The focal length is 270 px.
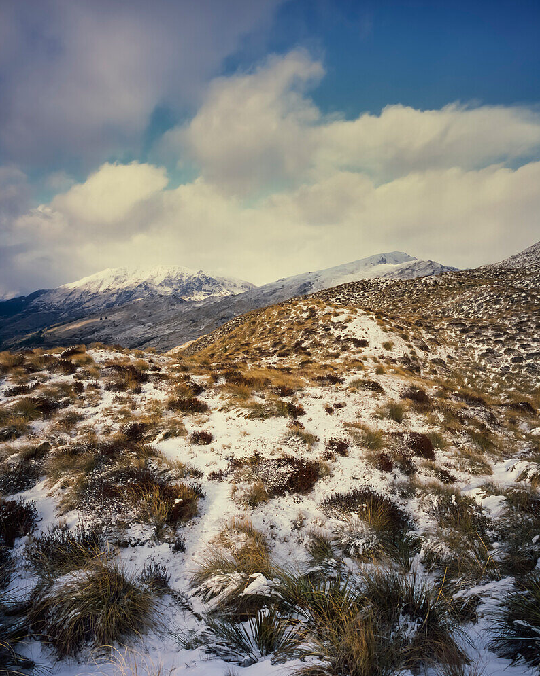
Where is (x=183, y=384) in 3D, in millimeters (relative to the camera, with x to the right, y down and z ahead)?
(-3929, 2181, 12232)

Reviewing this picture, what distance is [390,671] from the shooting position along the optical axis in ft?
10.3

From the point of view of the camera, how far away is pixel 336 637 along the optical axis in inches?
130

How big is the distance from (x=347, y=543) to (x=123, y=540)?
166 inches

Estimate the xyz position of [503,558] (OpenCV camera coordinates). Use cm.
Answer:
(392, 375, 476)

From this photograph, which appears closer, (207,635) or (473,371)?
(207,635)

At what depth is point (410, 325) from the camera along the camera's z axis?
80.6 feet

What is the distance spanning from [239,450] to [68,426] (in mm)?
5656

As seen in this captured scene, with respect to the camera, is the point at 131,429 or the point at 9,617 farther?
the point at 131,429

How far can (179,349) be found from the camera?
48857 millimetres

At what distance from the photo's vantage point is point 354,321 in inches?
914

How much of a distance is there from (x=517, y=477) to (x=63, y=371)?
16838 millimetres

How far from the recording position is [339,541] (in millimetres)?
5288

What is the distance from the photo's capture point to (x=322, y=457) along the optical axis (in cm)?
803

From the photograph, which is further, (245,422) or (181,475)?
(245,422)

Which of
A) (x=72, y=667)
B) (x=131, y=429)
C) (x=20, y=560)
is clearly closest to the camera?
(x=72, y=667)

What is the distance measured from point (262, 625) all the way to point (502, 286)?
39000 mm

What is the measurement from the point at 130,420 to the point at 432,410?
11.8m

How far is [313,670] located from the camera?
3.08 m

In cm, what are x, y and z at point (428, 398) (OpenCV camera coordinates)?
(711, 279, 1267)

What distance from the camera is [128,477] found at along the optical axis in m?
6.54

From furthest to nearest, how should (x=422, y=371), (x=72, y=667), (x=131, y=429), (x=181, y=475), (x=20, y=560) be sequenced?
(x=422, y=371) → (x=131, y=429) → (x=181, y=475) → (x=20, y=560) → (x=72, y=667)

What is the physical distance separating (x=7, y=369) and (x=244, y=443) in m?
12.1
